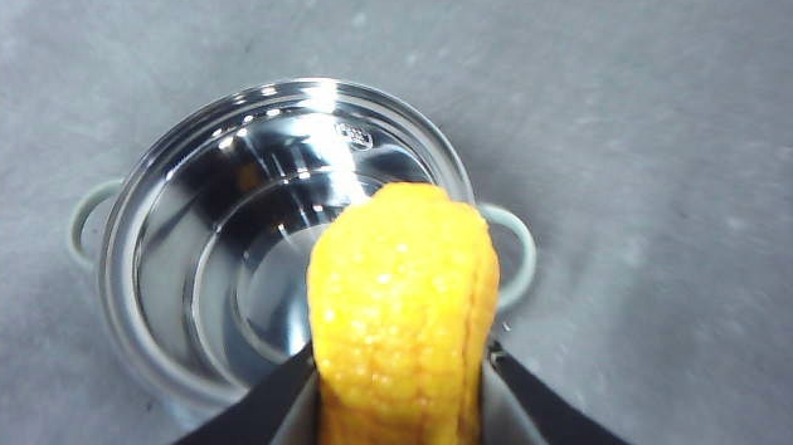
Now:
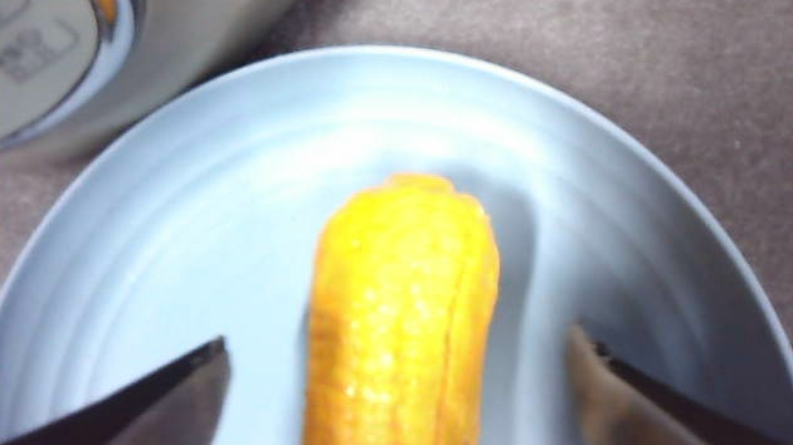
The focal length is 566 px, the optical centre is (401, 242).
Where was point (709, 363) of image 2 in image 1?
out of view
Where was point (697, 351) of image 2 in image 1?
out of view
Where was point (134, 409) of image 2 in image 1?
on the gripper
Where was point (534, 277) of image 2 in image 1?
out of view
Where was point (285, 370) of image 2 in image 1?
out of view
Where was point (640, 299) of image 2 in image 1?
out of view
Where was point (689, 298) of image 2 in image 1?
out of view
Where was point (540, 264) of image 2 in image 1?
out of view
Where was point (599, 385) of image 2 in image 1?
on the gripper
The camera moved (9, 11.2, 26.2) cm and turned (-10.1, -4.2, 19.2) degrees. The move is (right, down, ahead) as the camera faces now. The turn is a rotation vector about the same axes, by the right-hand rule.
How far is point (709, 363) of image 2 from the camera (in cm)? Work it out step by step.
Same point in image 1: out of view, so can't triangulate
Depth ≈ 12.0 cm
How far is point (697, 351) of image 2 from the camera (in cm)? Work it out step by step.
Same point in image 1: out of view, so can't triangulate
Depth ≈ 12.2 cm
